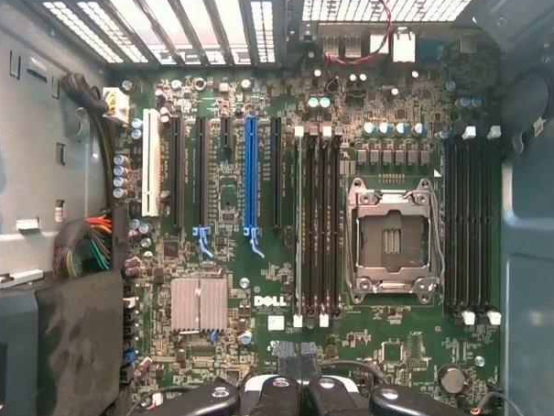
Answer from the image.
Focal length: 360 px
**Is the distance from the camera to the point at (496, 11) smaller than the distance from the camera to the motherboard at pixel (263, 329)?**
Yes.

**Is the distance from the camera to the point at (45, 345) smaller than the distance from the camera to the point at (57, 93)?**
Yes.

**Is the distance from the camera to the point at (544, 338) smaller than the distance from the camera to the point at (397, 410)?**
No.

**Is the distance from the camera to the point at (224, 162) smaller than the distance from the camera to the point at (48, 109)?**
No.

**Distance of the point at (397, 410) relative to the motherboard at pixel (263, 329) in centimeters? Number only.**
22.8

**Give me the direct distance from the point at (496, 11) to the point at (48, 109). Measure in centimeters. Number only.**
29.8

